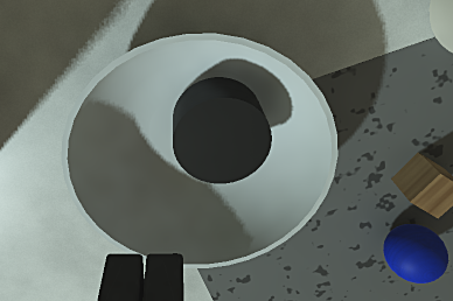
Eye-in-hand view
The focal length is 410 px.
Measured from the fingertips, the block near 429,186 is 185 mm away.
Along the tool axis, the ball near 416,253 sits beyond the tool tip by 95 mm.
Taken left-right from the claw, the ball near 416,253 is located 151 mm right.
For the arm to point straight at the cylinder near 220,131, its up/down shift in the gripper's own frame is 1 mm up.
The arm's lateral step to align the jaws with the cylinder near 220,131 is 31 mm right.
